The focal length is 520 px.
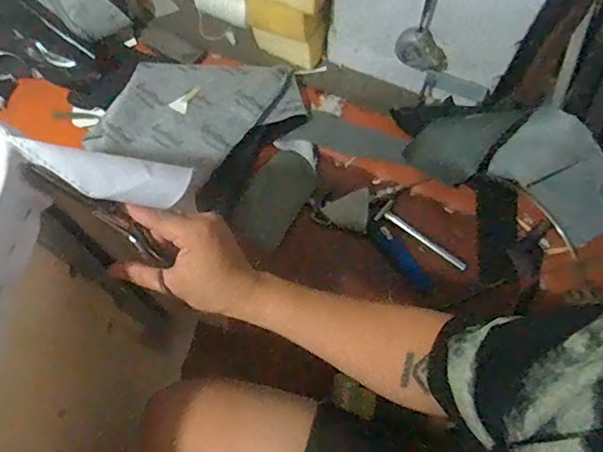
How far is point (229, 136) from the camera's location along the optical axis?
93.1cm

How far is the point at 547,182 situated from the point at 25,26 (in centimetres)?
101.2

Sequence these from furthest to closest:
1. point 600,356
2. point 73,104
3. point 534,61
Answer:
point 73,104 → point 534,61 → point 600,356

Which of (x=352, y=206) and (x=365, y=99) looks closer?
(x=352, y=206)

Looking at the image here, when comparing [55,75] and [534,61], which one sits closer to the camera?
[534,61]

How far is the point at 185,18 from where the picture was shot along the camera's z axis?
1.061 m

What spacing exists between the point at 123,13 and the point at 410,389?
34.81 inches

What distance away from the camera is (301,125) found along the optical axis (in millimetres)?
968

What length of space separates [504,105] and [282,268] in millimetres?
504

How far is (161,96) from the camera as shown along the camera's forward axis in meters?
0.974

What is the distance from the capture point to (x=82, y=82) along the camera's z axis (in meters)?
1.033

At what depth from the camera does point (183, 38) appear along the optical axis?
1061 millimetres

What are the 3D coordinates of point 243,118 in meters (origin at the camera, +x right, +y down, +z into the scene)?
(-0.105, -0.194, 0.942)

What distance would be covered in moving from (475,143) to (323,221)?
0.304 m

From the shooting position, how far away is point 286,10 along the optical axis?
90.6 centimetres

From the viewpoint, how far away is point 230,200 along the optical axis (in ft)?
2.979

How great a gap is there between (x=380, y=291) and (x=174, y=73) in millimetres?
554

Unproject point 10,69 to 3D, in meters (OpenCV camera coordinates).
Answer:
(-0.584, -0.315, 1.025)

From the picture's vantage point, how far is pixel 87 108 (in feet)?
3.258

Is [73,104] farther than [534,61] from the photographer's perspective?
Yes

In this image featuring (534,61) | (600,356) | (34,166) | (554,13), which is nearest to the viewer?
(600,356)

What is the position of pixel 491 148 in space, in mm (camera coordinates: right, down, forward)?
(332, -136, 940)

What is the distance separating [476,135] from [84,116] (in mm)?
728
